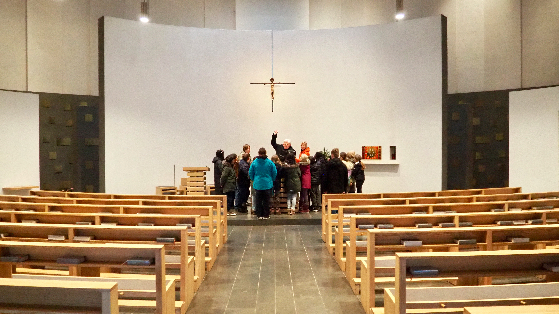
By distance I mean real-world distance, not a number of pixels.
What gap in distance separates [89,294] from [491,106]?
396 inches

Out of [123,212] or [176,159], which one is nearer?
[123,212]

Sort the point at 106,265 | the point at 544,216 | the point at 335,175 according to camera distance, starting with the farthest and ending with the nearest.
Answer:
the point at 335,175, the point at 544,216, the point at 106,265

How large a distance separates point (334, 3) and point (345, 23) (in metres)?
0.66

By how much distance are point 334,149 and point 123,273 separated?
4.72 m

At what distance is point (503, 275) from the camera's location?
2.20m

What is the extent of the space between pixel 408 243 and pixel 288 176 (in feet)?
15.4

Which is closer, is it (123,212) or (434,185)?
(123,212)

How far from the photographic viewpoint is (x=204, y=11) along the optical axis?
11156 millimetres

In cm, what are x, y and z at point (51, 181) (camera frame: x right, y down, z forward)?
(-562, 61, 929)

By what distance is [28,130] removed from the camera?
8.88 m

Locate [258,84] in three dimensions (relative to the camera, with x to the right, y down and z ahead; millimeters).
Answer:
(-585, -2028, 10578)

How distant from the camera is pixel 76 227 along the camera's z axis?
9.70ft

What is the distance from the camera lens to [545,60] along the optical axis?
29.3 ft

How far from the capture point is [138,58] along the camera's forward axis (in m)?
9.84

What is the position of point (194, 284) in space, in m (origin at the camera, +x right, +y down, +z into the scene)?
(-0.82, 1.24, 3.67)

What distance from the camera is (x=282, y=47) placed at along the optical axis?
1052cm

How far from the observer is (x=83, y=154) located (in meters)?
9.74

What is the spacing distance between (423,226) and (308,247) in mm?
2195

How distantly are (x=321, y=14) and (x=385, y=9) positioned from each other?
6.07 feet

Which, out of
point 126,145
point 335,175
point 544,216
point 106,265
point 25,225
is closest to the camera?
point 106,265

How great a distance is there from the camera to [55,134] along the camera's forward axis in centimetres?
933

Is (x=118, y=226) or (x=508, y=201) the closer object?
(x=118, y=226)
